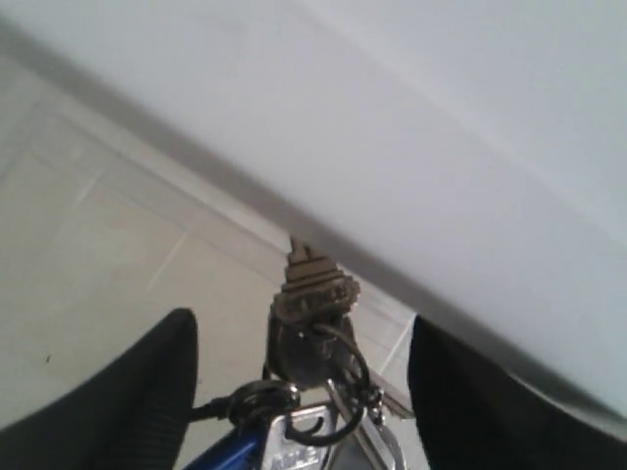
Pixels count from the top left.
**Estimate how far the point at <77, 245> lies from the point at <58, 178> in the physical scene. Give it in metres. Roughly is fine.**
My estimate is 0.04 metres.

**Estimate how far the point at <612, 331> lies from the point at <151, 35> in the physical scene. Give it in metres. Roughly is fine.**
My estimate is 0.07 metres.

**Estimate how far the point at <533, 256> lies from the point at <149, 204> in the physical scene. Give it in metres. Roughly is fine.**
My estimate is 0.25 metres.

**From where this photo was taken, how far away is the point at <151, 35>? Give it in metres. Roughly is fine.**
That's 0.05 metres.

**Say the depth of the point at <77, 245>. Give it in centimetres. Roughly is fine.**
Somewhere near 26 centimetres.

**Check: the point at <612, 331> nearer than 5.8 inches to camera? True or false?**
True.

